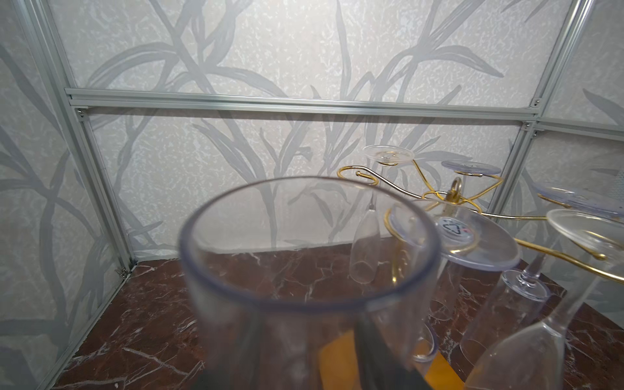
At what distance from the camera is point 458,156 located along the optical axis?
0.711 meters

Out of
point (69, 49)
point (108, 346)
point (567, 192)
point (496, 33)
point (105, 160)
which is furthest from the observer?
point (496, 33)

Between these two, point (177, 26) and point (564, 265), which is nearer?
point (177, 26)

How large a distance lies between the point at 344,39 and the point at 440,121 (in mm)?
358

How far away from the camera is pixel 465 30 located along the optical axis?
561mm

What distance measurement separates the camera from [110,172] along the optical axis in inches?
20.80

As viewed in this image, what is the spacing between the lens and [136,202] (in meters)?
0.569

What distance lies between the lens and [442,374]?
14.46 inches

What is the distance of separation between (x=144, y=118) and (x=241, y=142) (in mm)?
215

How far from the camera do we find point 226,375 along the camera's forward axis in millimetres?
63

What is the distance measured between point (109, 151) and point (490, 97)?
3.373 feet

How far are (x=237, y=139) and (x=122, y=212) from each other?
35.1 centimetres

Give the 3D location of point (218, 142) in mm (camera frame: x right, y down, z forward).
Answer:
(-235, -122, 553)

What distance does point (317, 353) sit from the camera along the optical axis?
0.070 meters

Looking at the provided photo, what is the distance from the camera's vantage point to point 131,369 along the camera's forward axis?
37.4 cm

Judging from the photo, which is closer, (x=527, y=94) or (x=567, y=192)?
(x=567, y=192)

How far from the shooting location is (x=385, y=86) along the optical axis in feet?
1.901

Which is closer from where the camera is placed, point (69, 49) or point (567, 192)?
point (567, 192)

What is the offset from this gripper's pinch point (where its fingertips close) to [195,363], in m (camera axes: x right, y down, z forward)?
(-0.203, 0.228, 0.291)

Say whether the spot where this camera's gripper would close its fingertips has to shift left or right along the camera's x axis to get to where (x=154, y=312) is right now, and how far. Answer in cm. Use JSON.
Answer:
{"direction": "left", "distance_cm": 33.3}

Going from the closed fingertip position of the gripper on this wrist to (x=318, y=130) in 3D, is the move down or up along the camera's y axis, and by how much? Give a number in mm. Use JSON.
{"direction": "up", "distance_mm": 212}

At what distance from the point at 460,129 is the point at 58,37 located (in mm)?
980

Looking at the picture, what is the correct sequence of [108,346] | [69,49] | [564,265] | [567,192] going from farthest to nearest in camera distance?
[564,265] → [69,49] → [108,346] → [567,192]

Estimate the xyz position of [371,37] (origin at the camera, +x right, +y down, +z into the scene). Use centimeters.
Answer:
(14.7, -35.3, 52.8)

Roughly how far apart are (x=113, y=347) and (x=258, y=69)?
597 mm

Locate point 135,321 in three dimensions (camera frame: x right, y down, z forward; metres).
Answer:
(-0.359, 0.243, 0.445)

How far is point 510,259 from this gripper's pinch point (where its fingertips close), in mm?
123
